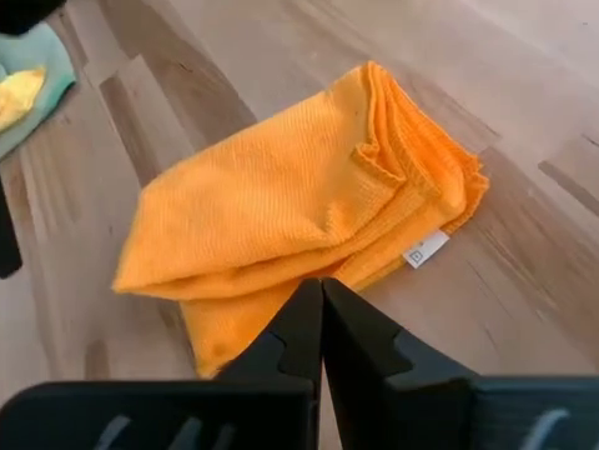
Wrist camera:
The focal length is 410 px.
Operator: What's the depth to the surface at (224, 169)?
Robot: 7.3 inches.
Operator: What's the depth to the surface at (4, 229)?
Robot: 5.8 inches.
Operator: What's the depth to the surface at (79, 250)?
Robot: 10.2 inches.
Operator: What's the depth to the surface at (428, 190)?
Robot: 6.6 inches.
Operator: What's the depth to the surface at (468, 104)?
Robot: 8.2 inches.
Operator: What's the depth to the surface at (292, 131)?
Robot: 7.3 inches.
